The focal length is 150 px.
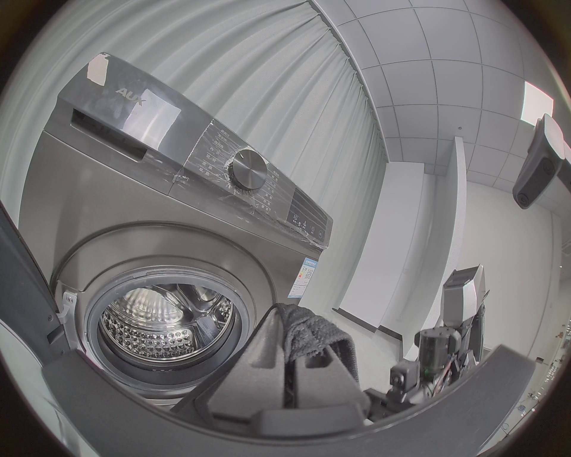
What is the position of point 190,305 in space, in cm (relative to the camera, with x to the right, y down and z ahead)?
(-35.4, 29.0, 48.6)

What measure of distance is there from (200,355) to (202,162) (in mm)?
455

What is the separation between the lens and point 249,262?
27.1cm

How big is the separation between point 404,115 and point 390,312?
2.856m

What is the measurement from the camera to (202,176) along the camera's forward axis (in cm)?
17.2

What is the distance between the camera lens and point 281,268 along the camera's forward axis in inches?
12.57

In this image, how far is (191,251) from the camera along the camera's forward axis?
20.4cm

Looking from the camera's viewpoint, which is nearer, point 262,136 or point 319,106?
point 262,136

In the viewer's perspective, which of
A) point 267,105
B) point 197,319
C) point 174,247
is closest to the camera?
point 174,247

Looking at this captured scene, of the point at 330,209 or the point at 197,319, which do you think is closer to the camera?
the point at 197,319

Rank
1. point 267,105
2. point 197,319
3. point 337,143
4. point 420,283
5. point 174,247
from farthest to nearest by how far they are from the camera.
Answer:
point 420,283
point 337,143
point 267,105
point 197,319
point 174,247

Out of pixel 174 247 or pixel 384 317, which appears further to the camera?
pixel 384 317

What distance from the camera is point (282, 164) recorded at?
89.8cm

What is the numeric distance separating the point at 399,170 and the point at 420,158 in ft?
1.480

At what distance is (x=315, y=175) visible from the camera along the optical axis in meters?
1.110

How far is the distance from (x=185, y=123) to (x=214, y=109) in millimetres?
639

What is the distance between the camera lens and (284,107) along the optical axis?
0.811 meters

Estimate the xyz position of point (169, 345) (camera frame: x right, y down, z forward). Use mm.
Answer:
(-380, 385, 352)

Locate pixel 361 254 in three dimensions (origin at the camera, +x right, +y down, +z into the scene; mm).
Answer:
(1203, 420, 2260)

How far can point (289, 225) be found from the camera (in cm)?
29.4

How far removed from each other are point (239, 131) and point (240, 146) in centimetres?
60.4

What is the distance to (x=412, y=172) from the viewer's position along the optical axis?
217.5cm

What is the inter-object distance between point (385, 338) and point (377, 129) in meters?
3.126
